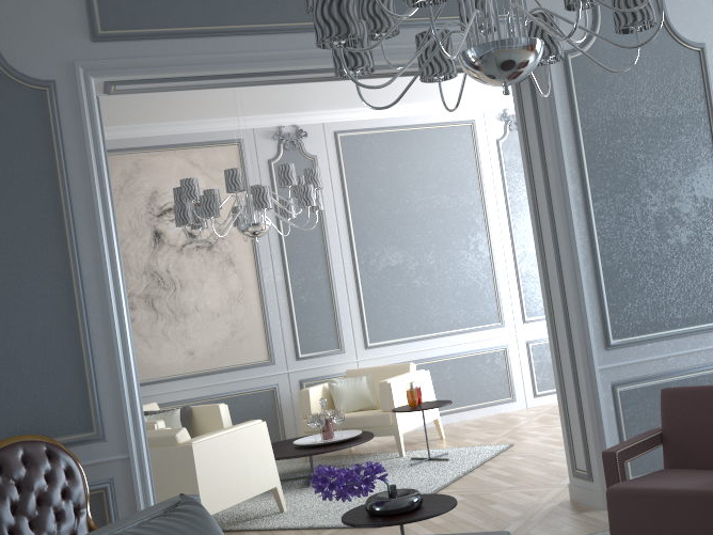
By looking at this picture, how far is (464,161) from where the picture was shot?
27.1ft

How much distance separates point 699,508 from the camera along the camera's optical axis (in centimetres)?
303

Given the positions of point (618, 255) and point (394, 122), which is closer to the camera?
point (618, 255)

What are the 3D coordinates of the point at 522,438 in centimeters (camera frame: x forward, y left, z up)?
(673, -119, -123)

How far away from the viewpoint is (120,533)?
2246 mm

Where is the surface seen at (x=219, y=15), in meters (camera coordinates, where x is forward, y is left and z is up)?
(4.06, 0.58, 1.06)

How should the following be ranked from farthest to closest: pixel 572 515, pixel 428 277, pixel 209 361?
pixel 428 277
pixel 209 361
pixel 572 515

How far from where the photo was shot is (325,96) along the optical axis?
735 cm

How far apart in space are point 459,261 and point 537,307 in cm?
84

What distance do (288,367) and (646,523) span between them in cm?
480

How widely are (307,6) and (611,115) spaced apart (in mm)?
2419

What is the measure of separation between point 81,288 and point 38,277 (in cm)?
16

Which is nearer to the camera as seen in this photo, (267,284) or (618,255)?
(618,255)

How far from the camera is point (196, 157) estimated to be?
7644mm

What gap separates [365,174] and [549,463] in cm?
325

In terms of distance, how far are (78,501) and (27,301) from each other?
80 centimetres

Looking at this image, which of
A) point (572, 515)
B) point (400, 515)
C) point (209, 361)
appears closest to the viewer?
point (400, 515)

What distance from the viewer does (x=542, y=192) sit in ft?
15.0

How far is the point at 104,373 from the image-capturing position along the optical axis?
382 centimetres

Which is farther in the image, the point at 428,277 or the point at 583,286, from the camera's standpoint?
the point at 428,277

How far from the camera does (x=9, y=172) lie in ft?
12.4

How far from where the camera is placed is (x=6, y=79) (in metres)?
3.81

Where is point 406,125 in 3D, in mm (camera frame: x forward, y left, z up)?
(8148, -429, 1221)
